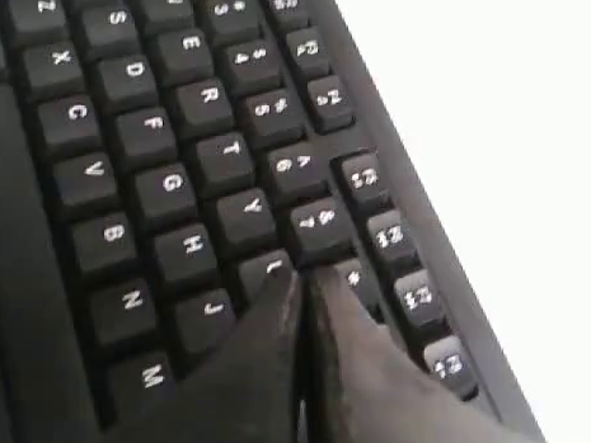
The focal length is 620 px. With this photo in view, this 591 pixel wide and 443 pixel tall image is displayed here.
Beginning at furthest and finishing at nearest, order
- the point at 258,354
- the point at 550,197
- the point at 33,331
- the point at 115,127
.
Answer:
the point at 550,197 → the point at 115,127 → the point at 33,331 → the point at 258,354

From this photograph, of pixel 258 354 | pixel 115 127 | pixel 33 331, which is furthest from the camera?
pixel 115 127

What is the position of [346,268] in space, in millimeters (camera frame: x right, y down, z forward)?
(14, 13, 177)

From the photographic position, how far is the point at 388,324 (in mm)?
177

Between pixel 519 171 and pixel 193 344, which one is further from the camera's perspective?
pixel 519 171

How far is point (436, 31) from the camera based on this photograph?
9.44 inches

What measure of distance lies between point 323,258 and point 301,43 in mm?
72

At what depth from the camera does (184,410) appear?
0.227 ft

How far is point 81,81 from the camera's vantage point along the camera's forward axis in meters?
0.183

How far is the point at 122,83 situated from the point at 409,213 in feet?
0.311

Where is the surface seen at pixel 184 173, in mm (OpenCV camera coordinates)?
(-32, -14, 178)

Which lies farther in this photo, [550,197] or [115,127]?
[550,197]

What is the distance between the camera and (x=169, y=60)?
0.190 meters

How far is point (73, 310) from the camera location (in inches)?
6.40

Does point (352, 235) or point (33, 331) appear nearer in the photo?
point (33, 331)

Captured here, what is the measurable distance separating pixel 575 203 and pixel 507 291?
46 mm

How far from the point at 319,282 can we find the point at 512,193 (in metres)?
0.137

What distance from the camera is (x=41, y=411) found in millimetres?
153

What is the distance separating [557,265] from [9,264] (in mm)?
171

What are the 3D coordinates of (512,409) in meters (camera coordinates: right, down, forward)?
(0.059, 0.051, 0.176)

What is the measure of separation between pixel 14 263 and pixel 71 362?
0.098 ft

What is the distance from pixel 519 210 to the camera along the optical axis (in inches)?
8.70

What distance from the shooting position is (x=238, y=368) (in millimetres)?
80
